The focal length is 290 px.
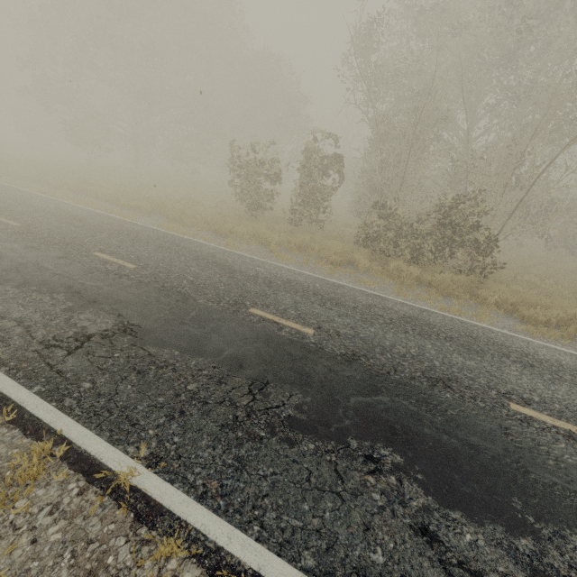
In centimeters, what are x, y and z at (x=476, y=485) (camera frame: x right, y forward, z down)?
(220, 338, 231)

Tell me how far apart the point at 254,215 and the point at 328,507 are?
14.1 meters

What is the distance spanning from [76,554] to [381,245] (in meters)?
11.9

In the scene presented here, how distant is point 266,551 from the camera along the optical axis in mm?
2580

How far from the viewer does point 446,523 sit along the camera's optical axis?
117 inches

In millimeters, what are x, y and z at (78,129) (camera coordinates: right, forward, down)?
(-17846, 24562, -13548)

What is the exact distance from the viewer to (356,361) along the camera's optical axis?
5.21m

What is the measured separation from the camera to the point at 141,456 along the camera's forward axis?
311 centimetres

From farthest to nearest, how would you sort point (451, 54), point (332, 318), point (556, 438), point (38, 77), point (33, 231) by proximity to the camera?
point (38, 77), point (451, 54), point (33, 231), point (332, 318), point (556, 438)

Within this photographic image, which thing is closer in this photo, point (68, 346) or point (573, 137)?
point (68, 346)

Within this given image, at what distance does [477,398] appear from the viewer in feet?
15.7

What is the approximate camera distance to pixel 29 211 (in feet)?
35.0

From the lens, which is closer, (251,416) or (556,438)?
(251,416)

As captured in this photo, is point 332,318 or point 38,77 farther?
point 38,77

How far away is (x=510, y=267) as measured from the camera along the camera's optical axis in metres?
15.1

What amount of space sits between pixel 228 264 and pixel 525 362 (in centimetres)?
775

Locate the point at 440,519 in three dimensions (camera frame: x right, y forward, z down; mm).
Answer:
(1576, 2992, 2398)

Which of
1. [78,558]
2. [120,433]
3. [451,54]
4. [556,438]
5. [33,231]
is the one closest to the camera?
[78,558]

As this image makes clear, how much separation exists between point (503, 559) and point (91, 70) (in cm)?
3287

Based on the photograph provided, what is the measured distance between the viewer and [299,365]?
16.0ft

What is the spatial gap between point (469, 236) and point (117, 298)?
1132 cm

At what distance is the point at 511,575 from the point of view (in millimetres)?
2646
